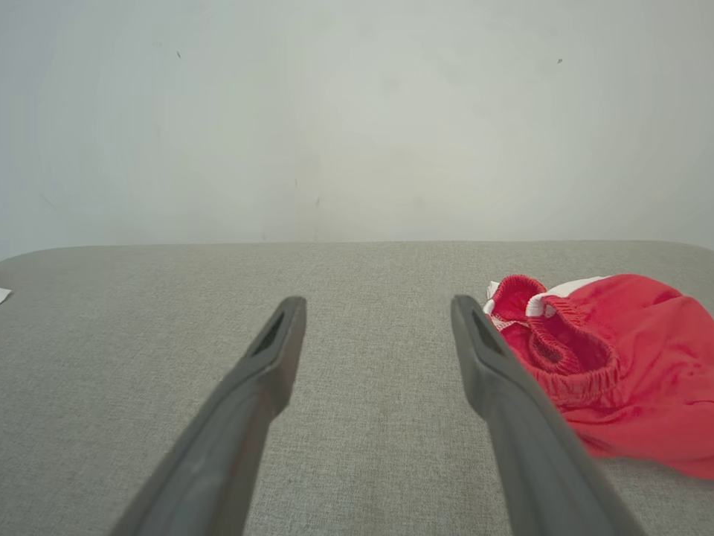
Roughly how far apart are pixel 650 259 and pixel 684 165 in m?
0.239

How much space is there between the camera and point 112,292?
1.310 ft

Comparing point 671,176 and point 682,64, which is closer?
point 682,64

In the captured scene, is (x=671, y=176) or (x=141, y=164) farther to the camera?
(x=141, y=164)

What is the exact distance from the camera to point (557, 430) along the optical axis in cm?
6.2

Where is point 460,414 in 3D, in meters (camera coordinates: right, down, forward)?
(0.065, 0.092, 0.226)

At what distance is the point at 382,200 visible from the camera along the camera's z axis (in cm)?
61.3

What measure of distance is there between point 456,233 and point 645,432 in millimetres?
468

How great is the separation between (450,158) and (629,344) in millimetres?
414

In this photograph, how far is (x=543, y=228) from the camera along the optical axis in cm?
58.0

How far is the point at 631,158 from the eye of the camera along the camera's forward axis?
0.502 metres

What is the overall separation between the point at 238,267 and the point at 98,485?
0.243m

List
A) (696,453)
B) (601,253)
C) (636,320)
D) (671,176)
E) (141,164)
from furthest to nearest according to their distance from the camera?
(141,164) → (671,176) → (601,253) → (636,320) → (696,453)

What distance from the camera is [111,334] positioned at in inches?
13.09

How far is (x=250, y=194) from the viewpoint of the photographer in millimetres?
656

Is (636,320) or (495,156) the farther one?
(495,156)

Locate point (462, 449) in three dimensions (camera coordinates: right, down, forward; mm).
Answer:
(61, 106, 208)

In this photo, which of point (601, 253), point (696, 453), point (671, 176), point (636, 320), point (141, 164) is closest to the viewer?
point (696, 453)

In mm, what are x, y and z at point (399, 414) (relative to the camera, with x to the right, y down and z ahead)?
(27, 93, 230)

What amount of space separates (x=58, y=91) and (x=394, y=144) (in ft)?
1.882

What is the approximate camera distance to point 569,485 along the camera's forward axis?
5.4cm

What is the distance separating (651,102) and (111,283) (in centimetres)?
72.5

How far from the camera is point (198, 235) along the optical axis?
72.1 cm
